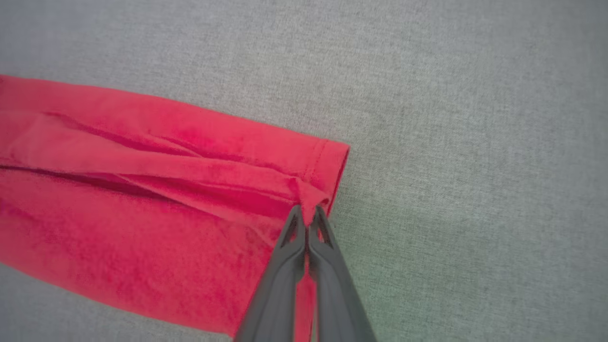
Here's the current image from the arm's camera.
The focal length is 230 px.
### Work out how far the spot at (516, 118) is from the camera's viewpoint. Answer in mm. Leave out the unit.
157

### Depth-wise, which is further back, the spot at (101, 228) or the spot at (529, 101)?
spot at (529, 101)

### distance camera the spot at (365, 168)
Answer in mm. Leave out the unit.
153

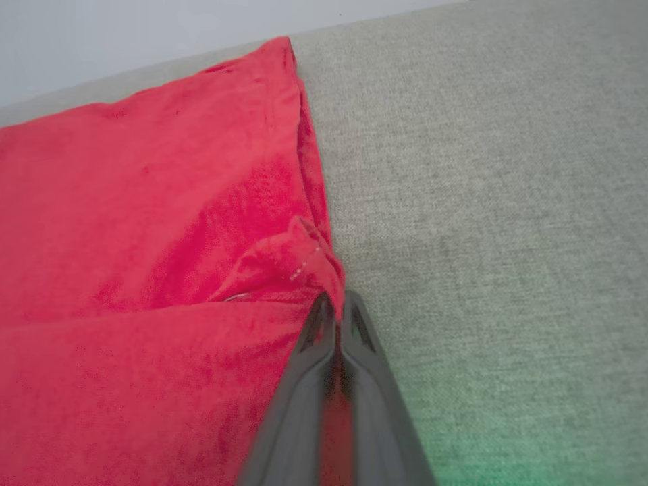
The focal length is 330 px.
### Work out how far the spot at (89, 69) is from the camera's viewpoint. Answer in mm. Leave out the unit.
403

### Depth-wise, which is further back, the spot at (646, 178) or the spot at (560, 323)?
spot at (646, 178)

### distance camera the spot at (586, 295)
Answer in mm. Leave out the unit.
97

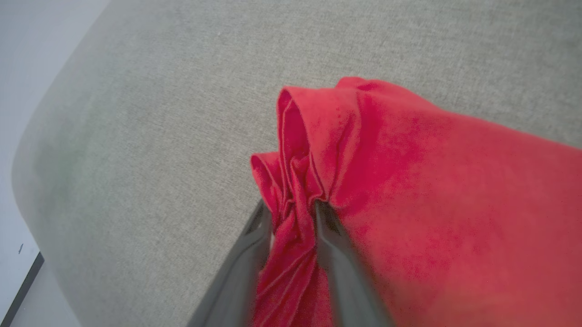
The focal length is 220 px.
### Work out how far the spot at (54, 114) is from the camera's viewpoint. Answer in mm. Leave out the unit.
278

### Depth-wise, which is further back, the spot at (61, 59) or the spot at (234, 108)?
spot at (61, 59)

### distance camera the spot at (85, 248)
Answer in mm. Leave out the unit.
183

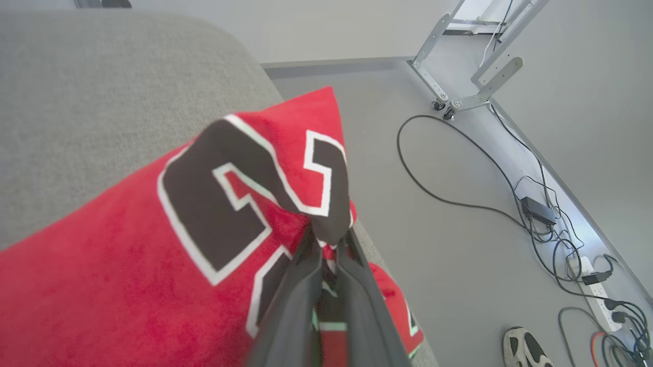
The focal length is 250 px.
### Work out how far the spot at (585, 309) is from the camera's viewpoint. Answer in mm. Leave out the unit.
630

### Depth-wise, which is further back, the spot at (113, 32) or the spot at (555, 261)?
spot at (555, 261)

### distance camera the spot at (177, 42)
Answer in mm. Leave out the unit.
266

